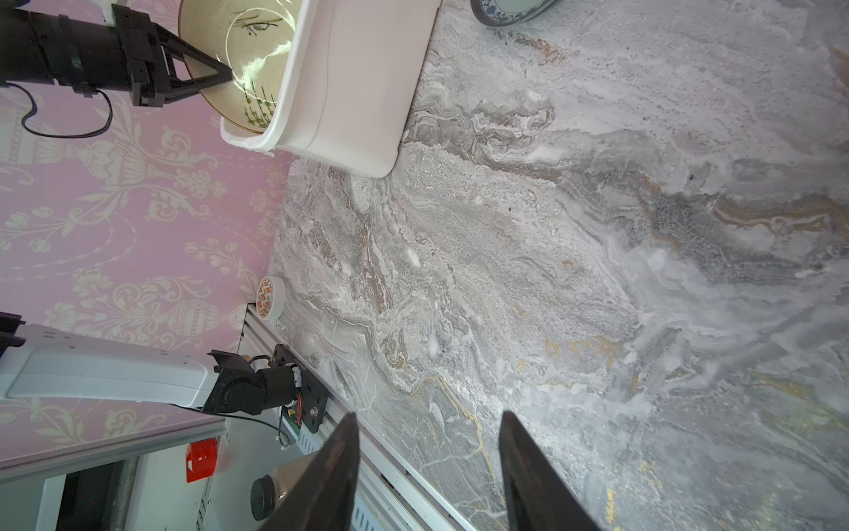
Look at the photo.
Q: My fingers vs the white plastic bin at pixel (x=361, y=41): how far apart, left to right?
[A] left by 7.9 centimeters
[B] right by 7.9 centimeters
A: A
Q: remaining end effector advance to the white plastic bin?
[A] 21.8 centimeters
[B] 35.8 centimeters
A: B
Q: In the picture from the camera on the wrist, what's the up/down difference between the white plastic bin and the gripper's direction line?
[A] down by 14.7 centimeters
[B] up by 14.7 centimeters
A: B
